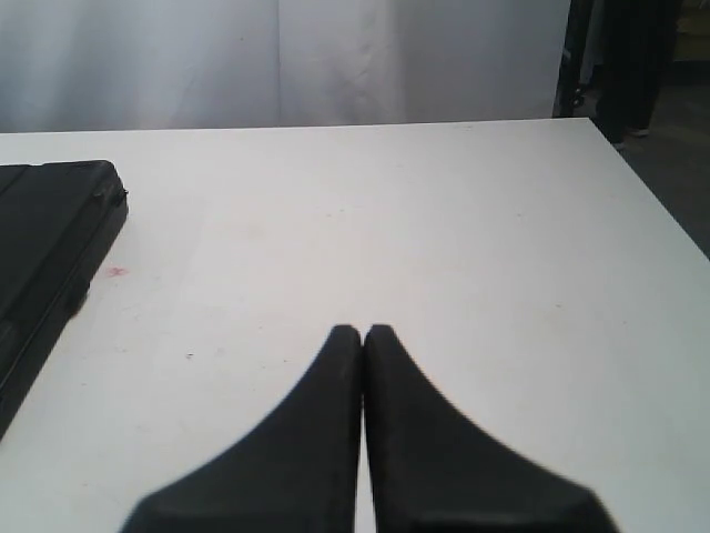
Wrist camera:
Camera distance of point [403, 281], in centimeters?
Answer: 42.9 cm
distance camera point [50, 314]
Give it in centimeters.
Answer: 36.5 cm
Estimate the distance between the camera and point [379, 143]. Give it in centimeters.
Answer: 63.8 cm
Does point [455, 124] appear closer to the camera than point [518, 257] in this picture? True or false?
Answer: False
How far is it from point [50, 314] over to point [455, 124], in centimeters?
Answer: 49.0 cm
Depth-wise, point [304, 57] or point [506, 320]: which comes first?
Answer: Point [506, 320]
